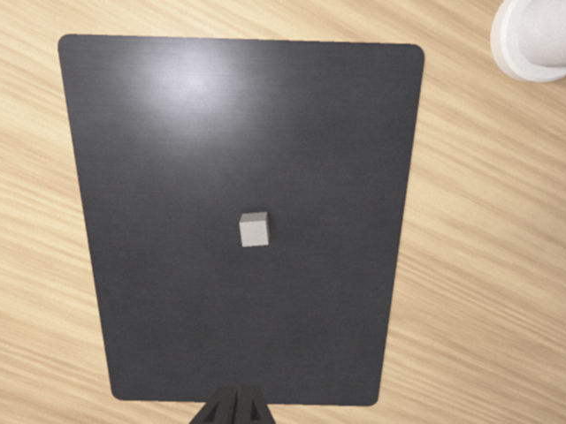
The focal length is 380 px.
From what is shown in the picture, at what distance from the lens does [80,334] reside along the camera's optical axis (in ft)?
1.52

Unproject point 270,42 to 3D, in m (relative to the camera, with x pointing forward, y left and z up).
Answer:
(0.353, 0.012, 0.158)

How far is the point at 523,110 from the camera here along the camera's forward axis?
0.37 metres

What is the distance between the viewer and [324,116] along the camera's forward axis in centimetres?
37.5

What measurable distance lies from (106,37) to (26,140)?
13.5cm

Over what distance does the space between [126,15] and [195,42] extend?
0.07 meters

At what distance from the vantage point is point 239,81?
36.5 centimetres

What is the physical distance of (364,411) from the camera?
49.9 cm

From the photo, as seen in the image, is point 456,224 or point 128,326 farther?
point 128,326

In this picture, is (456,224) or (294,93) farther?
(456,224)

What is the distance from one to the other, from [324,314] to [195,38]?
32.7cm

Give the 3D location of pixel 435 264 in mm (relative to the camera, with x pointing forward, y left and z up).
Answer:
(427, -173, -59)

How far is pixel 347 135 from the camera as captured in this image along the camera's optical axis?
380mm

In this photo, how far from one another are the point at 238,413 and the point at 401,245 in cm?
37.2

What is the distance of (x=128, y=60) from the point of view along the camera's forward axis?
1.181 feet

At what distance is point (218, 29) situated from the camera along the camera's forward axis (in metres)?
0.35

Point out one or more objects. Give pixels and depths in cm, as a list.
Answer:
- block (254, 229): 38.6 cm
